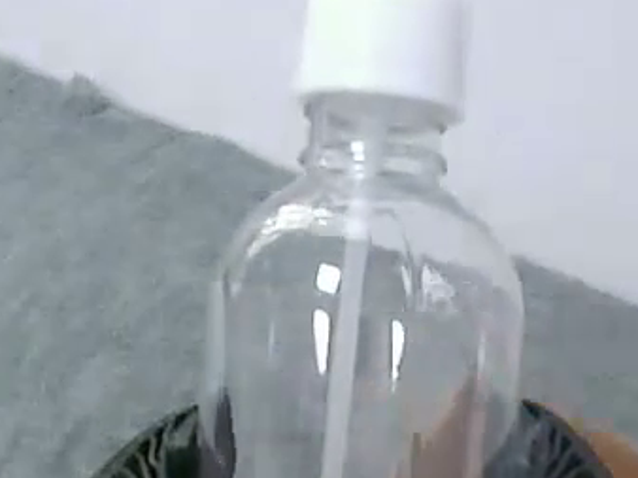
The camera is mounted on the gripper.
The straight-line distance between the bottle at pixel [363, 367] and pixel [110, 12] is 19.8 inches.
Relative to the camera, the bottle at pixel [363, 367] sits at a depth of 4.2 inches.
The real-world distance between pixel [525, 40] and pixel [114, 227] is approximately 9.5 inches.
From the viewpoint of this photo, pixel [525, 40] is 17.4 inches away.
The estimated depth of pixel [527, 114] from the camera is 18.2 inches.
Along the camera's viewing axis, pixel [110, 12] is 22.2 inches out.
